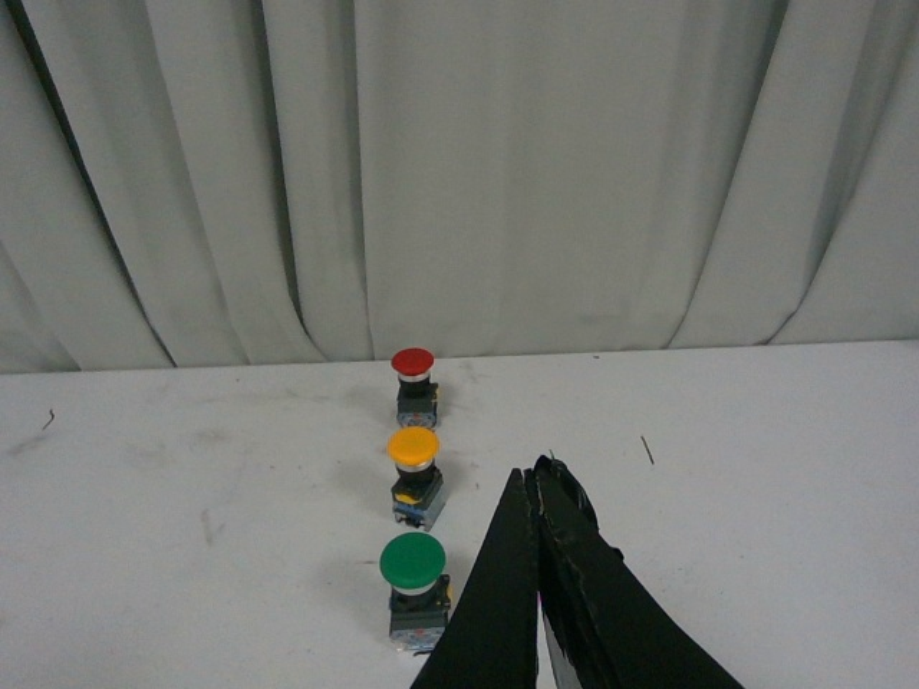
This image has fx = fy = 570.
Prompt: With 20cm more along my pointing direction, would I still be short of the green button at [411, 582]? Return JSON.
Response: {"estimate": false}

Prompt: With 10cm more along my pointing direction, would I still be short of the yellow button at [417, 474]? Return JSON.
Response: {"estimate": true}

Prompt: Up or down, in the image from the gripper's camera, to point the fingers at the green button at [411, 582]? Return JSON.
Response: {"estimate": "down"}

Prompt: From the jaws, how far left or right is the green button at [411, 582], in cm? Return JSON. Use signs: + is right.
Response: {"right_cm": -3.6}

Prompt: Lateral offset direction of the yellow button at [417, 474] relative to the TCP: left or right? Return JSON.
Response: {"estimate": "left"}

